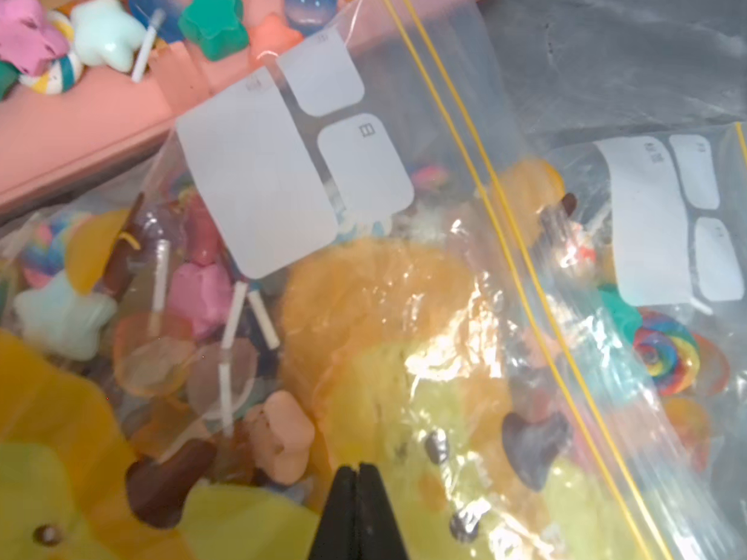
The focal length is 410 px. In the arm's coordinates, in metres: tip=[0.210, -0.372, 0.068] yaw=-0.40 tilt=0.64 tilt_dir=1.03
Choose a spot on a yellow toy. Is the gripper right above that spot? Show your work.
Yellow toy: at (41, 467)
Going straight down, the gripper lands at: (357, 477)
Gap right in the picture ≈ -0.075 m
Gap up in the picture ≈ 0.004 m
Picture right, in the arm's axes = (cos(yaw), sin(yaw)) = (cos(-0.40), sin(-0.40)) = (0.921, -0.389)
Picture up, in the arm's axes = (-sin(yaw), cos(yaw)) = (0.389, 0.921)
Move = gap right × picture right + gap up × picture up = -0.075 × (0.921, -0.389) + 0.004 × (0.389, 0.921) = (-0.068, 0.033) m
New position = tip + move = (0.210, -0.372) + (-0.068, 0.033) = (0.142, -0.339) m
Length of the move = √((-0.068)² + 0.033²) = 0.076 m
Lined up (within 0.02 m)? 0.076 ≥ 0.02, so no
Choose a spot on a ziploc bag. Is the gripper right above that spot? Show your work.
Ziploc bag: at (293, 290)
Going straight down, the gripper lands at: (357, 477)
Gap right in the picture ≈ -0.016 m
Gap up in the picture ≈ 0.043 m
Picture right, in the arm's axes = (cos(yaw), sin(yaw)) = (cos(-0.40), sin(-0.40)) = (0.921, -0.389)
Picture up, in the arm's axes = (-sin(yaw), cos(yaw)) = (0.389, 0.921)
Move = gap right × picture right + gap up × picture up = -0.016 × (0.921, -0.389) + 0.043 × (0.389, 0.921) = (0.002, 0.046) m
New position = tip + move = (0.210, -0.372) + (0.002, 0.046) = (0.212, -0.326) m
Length of the move = √(0.002² + 0.046²) = 0.046 m
Lined up (within 0.02 m)? 0.046 ≥ 0.02, so no
